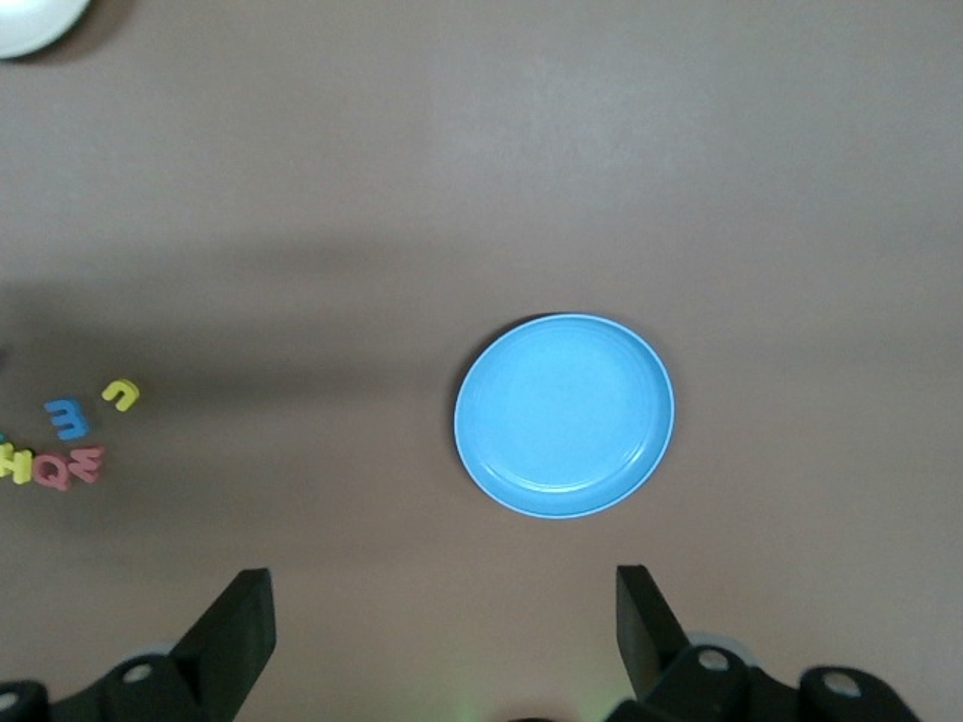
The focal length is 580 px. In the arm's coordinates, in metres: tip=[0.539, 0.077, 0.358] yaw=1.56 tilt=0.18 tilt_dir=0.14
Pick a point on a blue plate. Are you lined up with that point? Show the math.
Blue plate: at (563, 417)
Going straight down, the gripper lands at: (456, 313)
Error right in the image ~ 0.096 m
Error up in the image ~ -0.099 m
Image right, in the arm's axes = (cos(yaw), sin(yaw)) = (cos(1.56), sin(1.56)) = (0.011, 1.000)
Image up, in the arm's axes = (-sin(yaw), cos(yaw)) = (-1.000, 0.011)
Move = error right * image right + error up * image up = 0.096 * (0.011, 1.000) + (-0.099) * (-1.000, 0.011) = (0.100, 0.095) m
New position = tip + move = (0.539, 0.077) + (0.100, 0.095) = (0.639, 0.172) m
Distance to move = sqrt(0.100**2 + 0.095**2) = 0.138 m
Lined up (within 0.02 m)? 0.138 >= 0.02, so no
